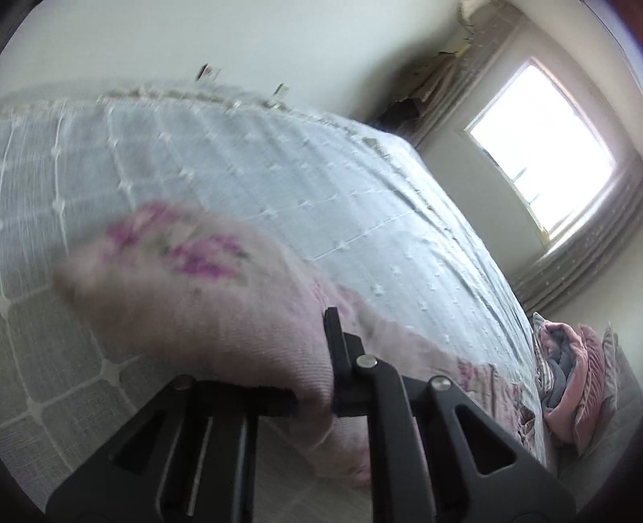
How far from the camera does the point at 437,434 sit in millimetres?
49

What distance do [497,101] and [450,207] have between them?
5.604 feet

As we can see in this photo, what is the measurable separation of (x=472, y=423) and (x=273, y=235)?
22.4 cm

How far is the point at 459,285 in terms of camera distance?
495 millimetres

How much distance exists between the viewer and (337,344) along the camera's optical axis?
0.291 ft

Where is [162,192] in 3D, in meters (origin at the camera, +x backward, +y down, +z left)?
(-0.192, -0.059, 0.136)

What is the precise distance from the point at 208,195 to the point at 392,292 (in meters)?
0.249

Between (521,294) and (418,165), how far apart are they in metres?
1.670

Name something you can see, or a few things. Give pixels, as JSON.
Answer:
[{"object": "pink sleeve", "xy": [200, 289]}]

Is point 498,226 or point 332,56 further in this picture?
point 498,226

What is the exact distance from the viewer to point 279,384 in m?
0.068

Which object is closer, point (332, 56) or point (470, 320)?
point (470, 320)

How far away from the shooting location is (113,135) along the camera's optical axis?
0.183 meters

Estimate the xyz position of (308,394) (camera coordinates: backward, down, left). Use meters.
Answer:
(-0.066, 0.041, 0.001)

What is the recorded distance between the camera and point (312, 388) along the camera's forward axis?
0.218ft

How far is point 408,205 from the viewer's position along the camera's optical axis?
1.879 ft

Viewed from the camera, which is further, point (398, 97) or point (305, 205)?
point (398, 97)

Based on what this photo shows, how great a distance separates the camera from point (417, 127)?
1.767 m
